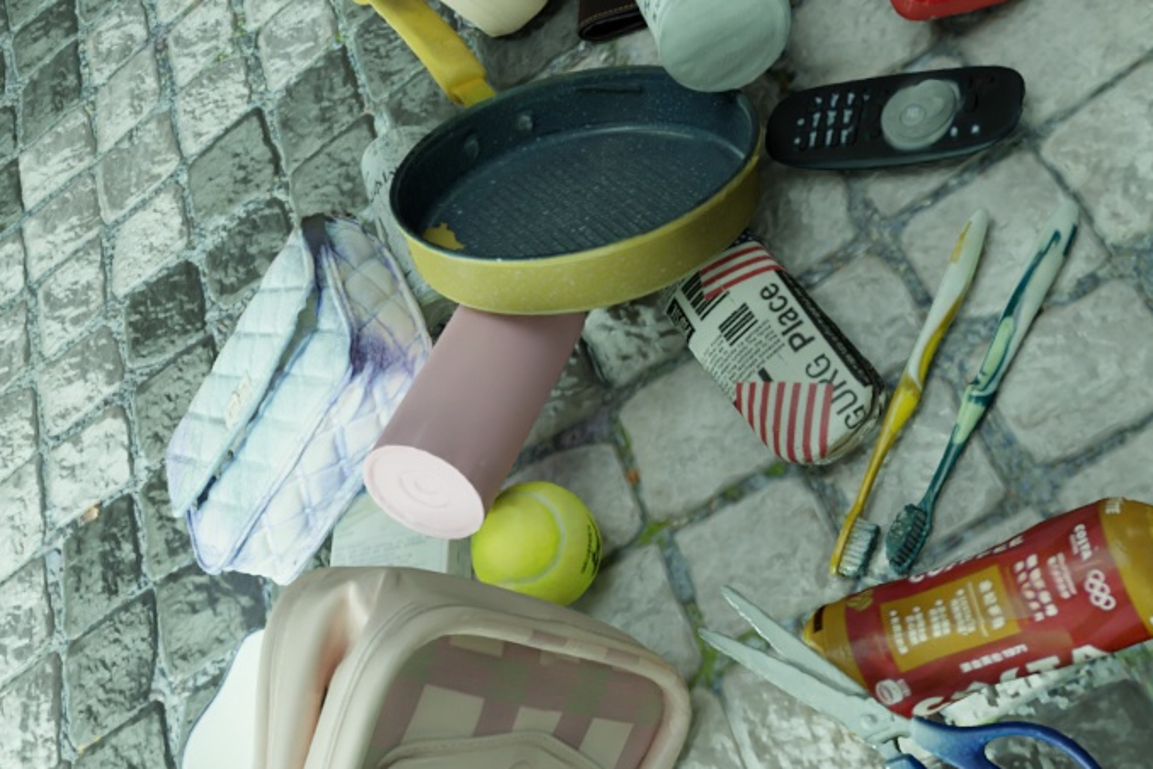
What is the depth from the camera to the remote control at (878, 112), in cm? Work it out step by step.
Edge pixels: (764, 140), (1023, 102)
Real span across the view ≈ 13.3 cm
Span in the image = √((1023 - 764)² + (140 - 102)²) = 262 px
Focal length ≈ 1560 px
Depth = focal length × real span / span in the image = 1560 × 13.3 / 262 = 79.2 cm
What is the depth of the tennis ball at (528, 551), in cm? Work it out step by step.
Edge pixels: (470, 543), (602, 543)
Real span across the view ≈ 6.6 cm
Span in the image = 602 - 470 = 132 px
Depth = focal length × real span / span in the image = 1560 × 6.6 / 132 = 78.0 cm
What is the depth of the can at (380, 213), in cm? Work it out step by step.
Edge pixels: (404, 126), (433, 337)
Real span across the view ≈ 12.8 cm
Span in the image = √((433 - 404)² + (337 - 126)²) = 213 px
Depth = focal length × real span / span in the image = 1560 × 12.8 / 213 = 93.7 cm
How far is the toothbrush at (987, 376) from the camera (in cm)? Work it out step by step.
Edge pixels: (1074, 203), (891, 568)
Real span across the view ≈ 18.5 cm
Span in the image = √((1074 - 891)² + (568 - 203)²) = 408 px
Depth = focal length × real span / span in the image = 1560 × 18.5 / 408 = 70.7 cm
